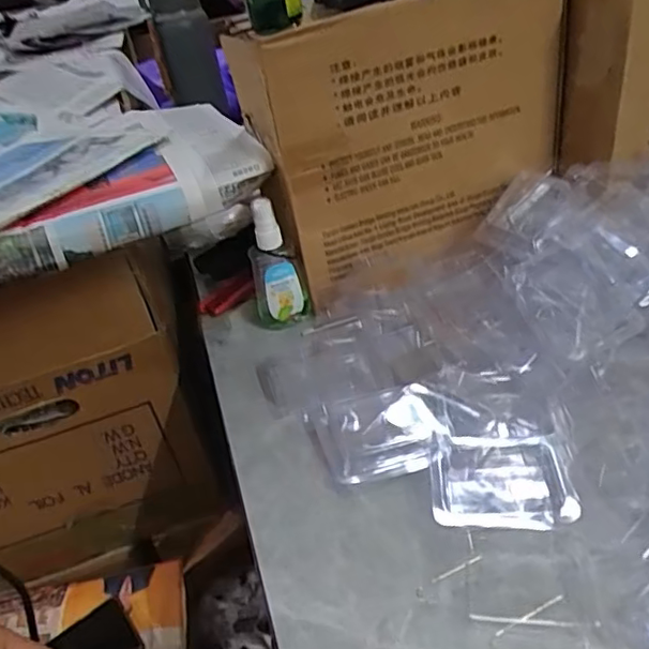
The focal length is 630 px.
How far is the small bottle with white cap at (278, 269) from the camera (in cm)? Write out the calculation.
Opposite edges: (263, 196), (285, 325)
Physical size ≈ 12.3 cm
Apparent size = √((285 - 263)² + (325 - 196)²) = 131 px
Distance = focal length × physical size / apparent size = 630 × 12.3 / 131 = 59.2 cm
